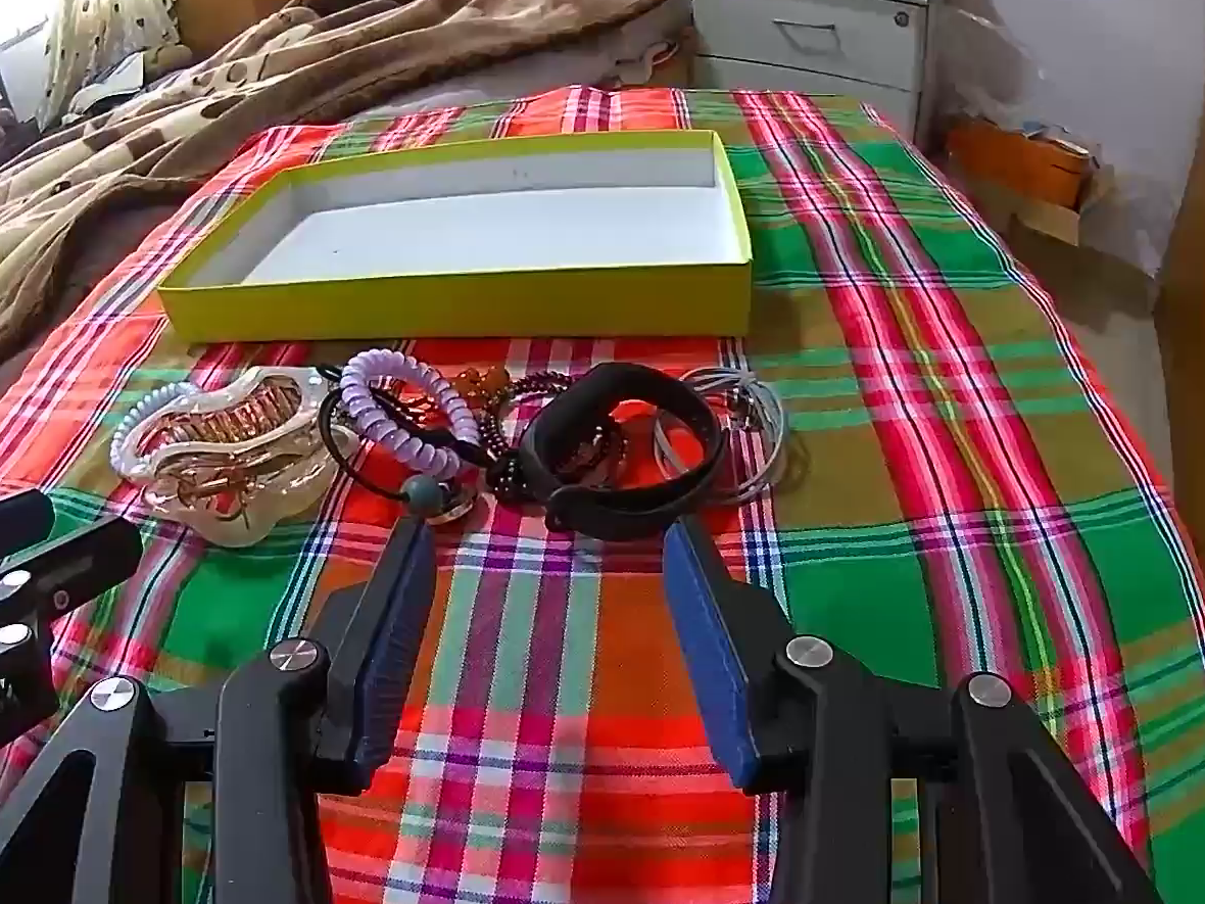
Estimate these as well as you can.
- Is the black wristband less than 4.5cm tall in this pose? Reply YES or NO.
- YES
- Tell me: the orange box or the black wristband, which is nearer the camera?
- The black wristband sits closer.
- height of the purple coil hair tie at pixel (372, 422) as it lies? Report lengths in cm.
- It's 3.4cm tall.
